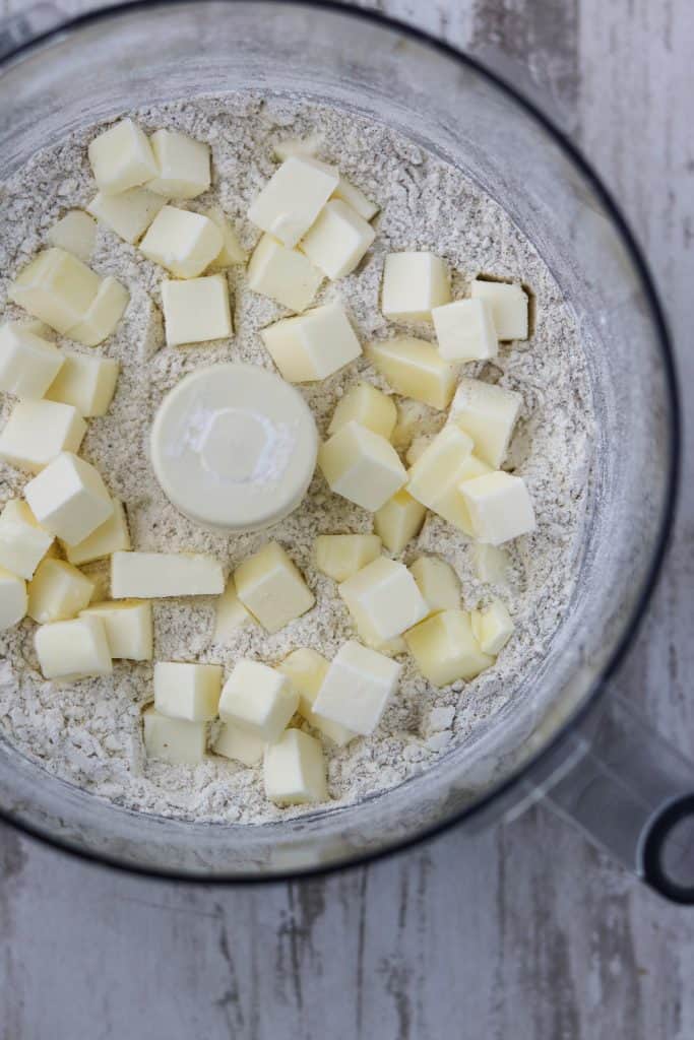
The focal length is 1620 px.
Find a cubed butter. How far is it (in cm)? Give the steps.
Pixel: (165, 575)
Endpoints: (112, 575), (223, 575)
Apparent span = 223 - 112 = 111 px
Real span ≈ 2.8 cm
Distance from the camera = focal length × real span / apparent span = 1620 × 2.8 / 111 = 40.9 cm
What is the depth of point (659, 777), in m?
0.38
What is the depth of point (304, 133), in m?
0.42
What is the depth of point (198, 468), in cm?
40.5
